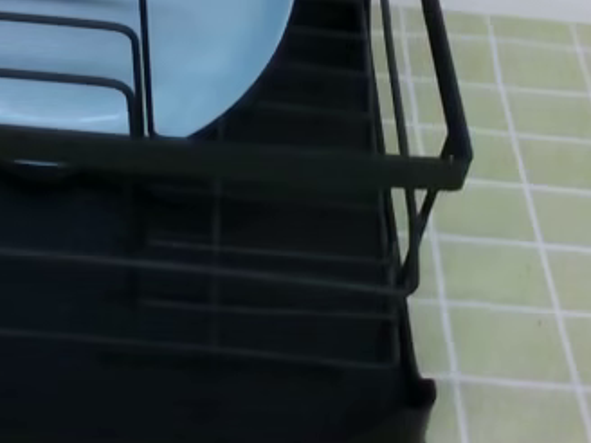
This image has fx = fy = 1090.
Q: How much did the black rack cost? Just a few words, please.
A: Can't tell from a photo.
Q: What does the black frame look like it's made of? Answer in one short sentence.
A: It looks like metal wire and bars with a black coating.
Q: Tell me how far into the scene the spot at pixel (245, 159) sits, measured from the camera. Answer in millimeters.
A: 292 millimetres.
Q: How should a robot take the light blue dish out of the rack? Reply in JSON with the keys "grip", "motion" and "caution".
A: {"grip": "pinch the exposed rim gently but firmly", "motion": "lift it straight up, clear of the wire dividers, before moving it sideways", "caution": "avoid knocking it against the bars, as it may be breakable"}
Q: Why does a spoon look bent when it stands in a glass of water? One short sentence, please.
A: Light changes direction as it passes between water and air, which is called refraction.
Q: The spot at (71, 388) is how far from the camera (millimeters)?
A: 358 millimetres.
